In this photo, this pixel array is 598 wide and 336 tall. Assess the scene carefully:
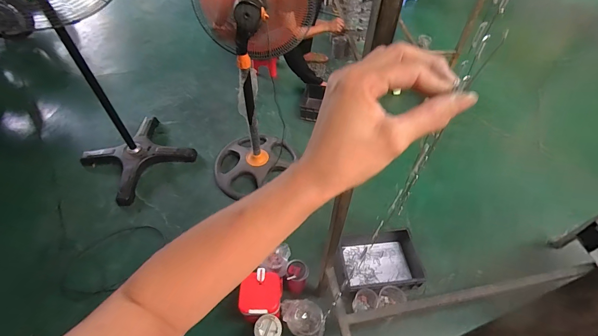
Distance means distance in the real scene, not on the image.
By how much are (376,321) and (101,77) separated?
2.384 m

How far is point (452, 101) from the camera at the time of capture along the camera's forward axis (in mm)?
194

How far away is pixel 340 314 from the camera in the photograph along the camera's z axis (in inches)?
38.15

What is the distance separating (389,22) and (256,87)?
3.448ft

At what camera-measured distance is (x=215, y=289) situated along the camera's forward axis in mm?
264

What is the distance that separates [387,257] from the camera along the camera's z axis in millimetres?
1430

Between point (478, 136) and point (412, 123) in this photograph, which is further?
point (478, 136)

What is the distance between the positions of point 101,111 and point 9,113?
20.68 inches

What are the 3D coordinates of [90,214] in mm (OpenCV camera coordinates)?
(-932, 208, 1376)

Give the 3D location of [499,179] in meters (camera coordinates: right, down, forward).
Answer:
(1.324, 0.077, 2.035)

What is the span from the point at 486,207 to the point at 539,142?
70.2cm

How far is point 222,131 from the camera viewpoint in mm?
2103

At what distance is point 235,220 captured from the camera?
9.36 inches

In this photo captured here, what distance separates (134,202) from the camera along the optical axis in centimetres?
161.2

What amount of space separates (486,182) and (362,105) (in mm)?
2181

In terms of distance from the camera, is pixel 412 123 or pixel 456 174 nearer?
pixel 412 123

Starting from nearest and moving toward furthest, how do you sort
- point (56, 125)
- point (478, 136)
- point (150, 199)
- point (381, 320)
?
point (381, 320) < point (150, 199) < point (56, 125) < point (478, 136)

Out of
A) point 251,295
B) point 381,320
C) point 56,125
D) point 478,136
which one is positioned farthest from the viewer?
point 478,136

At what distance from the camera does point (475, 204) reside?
1851mm

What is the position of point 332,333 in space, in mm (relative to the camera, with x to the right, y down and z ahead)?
(133, 653, 1216)

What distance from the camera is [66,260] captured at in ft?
4.511

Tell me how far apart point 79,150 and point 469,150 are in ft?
8.125

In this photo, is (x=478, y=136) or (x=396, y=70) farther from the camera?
(x=478, y=136)
